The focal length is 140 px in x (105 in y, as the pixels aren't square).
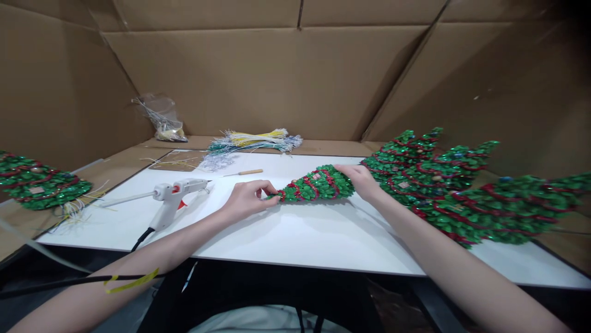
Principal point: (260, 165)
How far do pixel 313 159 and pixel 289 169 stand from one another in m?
0.119

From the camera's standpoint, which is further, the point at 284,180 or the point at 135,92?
the point at 135,92

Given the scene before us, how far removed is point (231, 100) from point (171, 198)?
1.038 m

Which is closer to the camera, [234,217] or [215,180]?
[234,217]

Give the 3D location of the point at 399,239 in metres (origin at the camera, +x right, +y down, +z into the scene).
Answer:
(0.236, 0.166, 0.245)

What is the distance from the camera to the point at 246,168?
1.473 ft

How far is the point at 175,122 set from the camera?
62.3cm

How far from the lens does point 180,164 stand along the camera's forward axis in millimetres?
460

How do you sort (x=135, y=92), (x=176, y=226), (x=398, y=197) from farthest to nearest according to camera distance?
1. (x=135, y=92)
2. (x=398, y=197)
3. (x=176, y=226)

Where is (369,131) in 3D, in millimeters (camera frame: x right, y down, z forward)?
(458, -188, 606)

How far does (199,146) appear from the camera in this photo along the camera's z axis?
601mm

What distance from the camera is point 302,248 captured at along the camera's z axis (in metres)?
0.236

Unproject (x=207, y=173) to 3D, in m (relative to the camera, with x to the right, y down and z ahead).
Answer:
(-0.155, 0.032, 0.422)

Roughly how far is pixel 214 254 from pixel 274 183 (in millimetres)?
228

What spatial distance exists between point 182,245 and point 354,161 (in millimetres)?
553

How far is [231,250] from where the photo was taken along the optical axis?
0.233 meters

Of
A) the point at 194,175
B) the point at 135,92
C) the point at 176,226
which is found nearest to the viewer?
the point at 176,226

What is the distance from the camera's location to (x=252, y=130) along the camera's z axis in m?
1.012

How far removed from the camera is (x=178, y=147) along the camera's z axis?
0.587 metres

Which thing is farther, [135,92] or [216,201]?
[135,92]

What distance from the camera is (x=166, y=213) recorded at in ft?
0.843

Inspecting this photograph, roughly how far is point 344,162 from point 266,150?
0.914ft

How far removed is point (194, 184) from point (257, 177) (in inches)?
6.76
